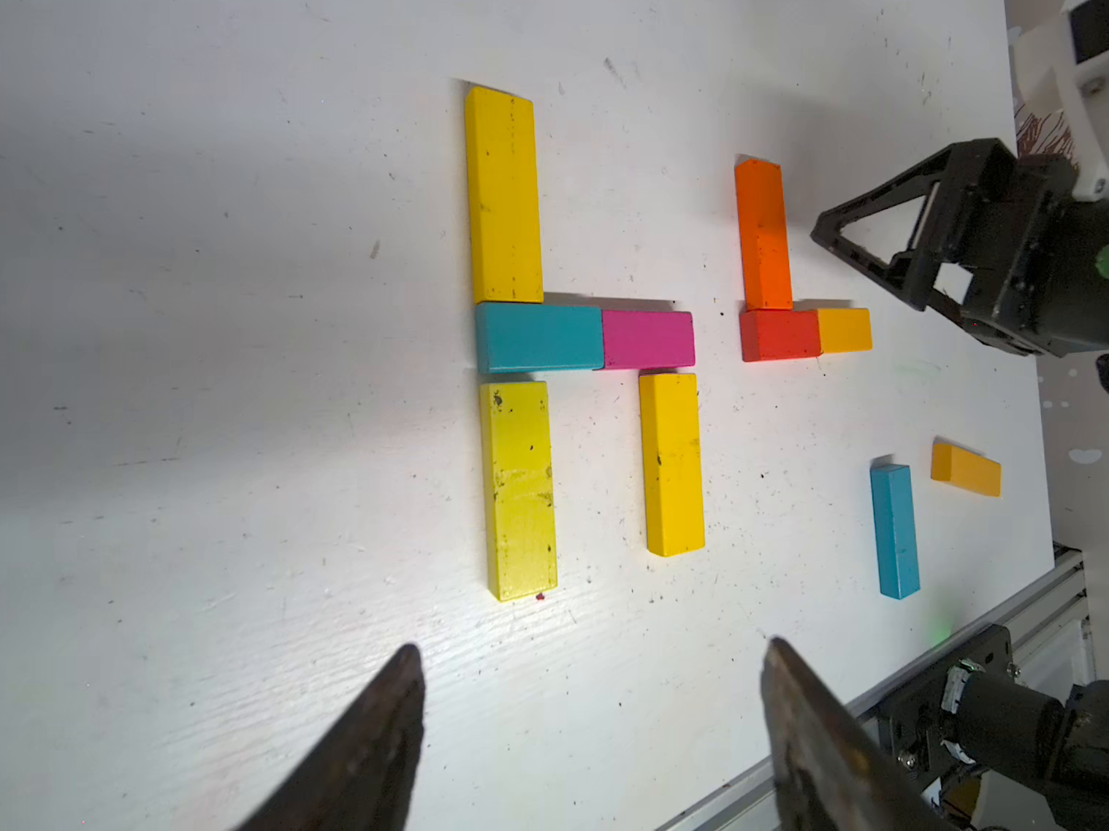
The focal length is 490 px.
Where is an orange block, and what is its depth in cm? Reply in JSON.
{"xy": [759, 175], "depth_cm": 30.6}
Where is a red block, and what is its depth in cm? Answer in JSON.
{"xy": [778, 333], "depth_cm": 30.6}
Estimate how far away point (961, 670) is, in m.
0.391
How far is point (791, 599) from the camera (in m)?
0.320
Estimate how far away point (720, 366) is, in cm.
30.0
